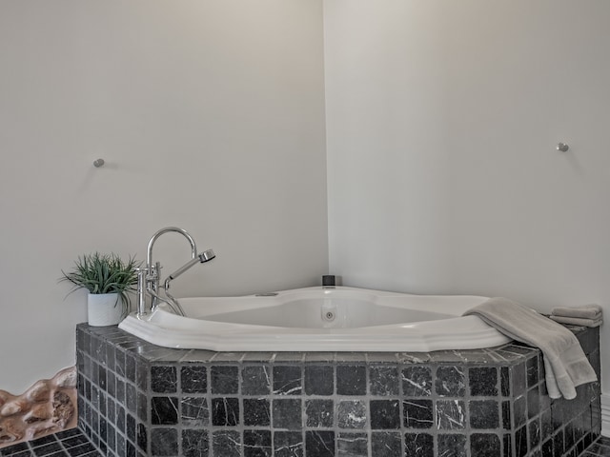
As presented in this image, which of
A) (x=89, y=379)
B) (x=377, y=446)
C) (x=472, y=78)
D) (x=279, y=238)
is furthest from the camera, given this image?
(x=279, y=238)

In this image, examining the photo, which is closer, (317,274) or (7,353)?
(7,353)

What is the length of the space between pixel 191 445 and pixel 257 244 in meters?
1.41

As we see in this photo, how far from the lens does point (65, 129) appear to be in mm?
1947

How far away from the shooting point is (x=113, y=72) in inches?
82.7

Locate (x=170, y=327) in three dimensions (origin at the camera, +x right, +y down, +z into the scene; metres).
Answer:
(-0.46, 0.34, 1.54)

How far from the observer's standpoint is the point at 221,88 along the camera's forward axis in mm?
2482

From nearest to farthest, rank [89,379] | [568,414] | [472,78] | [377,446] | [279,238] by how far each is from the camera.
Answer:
[377,446] → [568,414] → [89,379] → [472,78] → [279,238]

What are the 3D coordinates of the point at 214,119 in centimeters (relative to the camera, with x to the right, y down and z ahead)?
(-49, -59, 245)

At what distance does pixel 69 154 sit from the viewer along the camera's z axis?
6.40ft

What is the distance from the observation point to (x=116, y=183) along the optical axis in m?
2.09

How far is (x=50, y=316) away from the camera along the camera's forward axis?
1889 mm

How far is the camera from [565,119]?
1.87 metres

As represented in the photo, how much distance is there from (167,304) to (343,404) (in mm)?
970

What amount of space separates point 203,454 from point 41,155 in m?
1.38

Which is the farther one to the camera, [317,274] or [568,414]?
[317,274]

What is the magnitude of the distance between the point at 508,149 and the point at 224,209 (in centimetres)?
145

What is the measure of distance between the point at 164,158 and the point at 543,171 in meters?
1.76

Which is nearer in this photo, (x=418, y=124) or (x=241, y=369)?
(x=241, y=369)

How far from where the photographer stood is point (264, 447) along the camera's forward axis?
4.19 feet

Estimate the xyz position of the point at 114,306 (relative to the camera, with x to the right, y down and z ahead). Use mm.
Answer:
(-790, 323, 1877)

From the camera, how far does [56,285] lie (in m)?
1.91

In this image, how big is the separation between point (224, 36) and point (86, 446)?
2.09 m
